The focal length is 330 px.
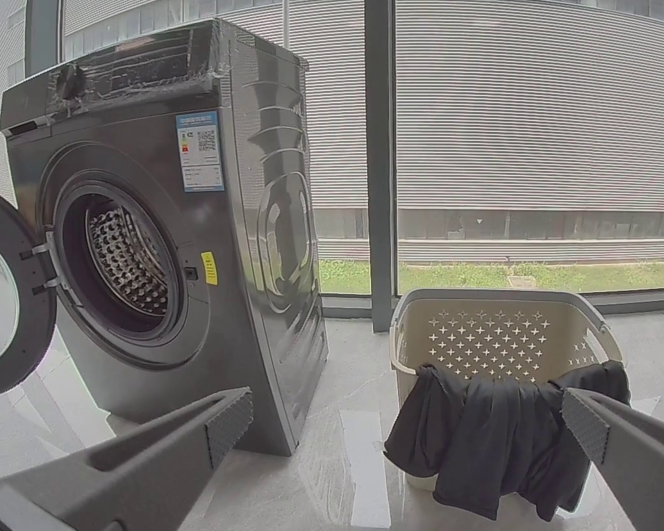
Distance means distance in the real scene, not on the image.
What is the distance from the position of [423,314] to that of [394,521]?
0.413 meters

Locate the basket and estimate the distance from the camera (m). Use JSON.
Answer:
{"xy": [499, 328], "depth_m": 0.640}

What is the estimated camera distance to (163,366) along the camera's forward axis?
0.655m

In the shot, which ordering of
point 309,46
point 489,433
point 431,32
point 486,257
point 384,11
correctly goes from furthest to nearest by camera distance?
point 486,257 > point 309,46 > point 431,32 > point 384,11 > point 489,433

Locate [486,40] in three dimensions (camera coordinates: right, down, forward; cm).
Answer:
(44.1, -67.2, 78.2)

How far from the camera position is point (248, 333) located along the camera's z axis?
556 mm

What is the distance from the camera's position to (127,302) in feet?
2.342

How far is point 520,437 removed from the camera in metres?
0.402

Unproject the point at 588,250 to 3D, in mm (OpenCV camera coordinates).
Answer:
(914, -33, 975)

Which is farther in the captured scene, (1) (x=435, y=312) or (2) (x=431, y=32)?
(2) (x=431, y=32)

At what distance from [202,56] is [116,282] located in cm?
55.0

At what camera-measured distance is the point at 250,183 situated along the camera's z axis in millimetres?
508

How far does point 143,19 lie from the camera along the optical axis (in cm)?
99.3

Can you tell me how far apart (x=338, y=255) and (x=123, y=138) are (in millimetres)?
819

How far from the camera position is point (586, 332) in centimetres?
51.5

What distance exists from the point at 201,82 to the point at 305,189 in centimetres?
39.6

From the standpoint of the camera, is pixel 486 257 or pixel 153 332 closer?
pixel 153 332

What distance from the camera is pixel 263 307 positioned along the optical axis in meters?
0.573
